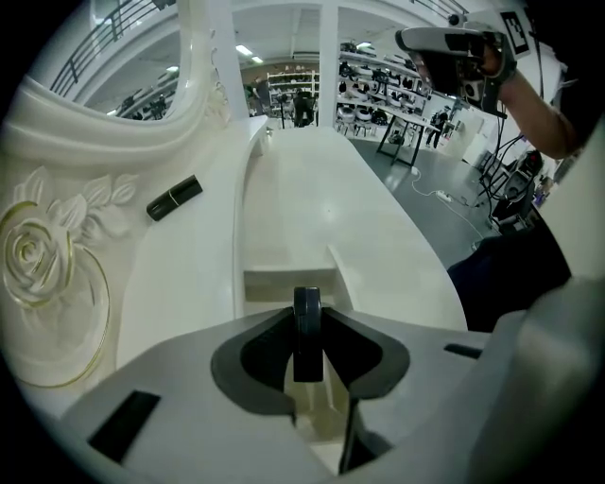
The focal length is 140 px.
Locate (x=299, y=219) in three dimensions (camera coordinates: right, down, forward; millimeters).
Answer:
(-9, -36, 257)

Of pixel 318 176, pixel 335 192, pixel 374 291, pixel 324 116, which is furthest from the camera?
pixel 324 116

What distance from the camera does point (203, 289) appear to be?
97mm

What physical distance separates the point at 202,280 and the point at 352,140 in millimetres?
3554

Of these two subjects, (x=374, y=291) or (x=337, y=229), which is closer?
(x=374, y=291)

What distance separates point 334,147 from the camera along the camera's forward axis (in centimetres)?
43.6

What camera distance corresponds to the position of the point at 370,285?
0.615 feet

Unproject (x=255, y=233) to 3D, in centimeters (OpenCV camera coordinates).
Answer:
(-8.5, -1.0, 24.2)

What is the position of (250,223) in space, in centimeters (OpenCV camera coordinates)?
(-9.9, -3.0, 25.6)

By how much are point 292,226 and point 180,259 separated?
0.574ft

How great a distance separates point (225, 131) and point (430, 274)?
1.938 ft

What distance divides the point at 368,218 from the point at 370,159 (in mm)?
2575

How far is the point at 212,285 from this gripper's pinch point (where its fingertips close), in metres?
0.084

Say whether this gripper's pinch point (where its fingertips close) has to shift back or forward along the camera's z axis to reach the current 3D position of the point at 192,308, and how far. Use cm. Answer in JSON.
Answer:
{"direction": "back", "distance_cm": 2.1}

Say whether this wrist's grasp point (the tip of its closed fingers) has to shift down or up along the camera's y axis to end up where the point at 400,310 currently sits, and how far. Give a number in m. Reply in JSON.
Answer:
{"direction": "down", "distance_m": 0.046}

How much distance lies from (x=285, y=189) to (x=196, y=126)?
234 mm

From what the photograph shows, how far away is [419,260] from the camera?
0.206 m

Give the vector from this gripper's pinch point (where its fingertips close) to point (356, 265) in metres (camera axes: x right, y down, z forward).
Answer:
(0.071, -0.015, 0.095)

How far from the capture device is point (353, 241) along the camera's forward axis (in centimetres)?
22.9

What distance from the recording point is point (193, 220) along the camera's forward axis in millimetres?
134

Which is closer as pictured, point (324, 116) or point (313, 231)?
point (313, 231)

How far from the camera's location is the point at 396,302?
17.0cm

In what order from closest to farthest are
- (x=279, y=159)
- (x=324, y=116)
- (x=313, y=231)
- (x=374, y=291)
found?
(x=374, y=291)
(x=313, y=231)
(x=279, y=159)
(x=324, y=116)

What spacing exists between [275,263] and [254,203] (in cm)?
14.7

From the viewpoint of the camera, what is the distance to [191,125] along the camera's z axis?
180 mm

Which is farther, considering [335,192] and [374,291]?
[335,192]

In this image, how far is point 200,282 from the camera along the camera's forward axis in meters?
0.100
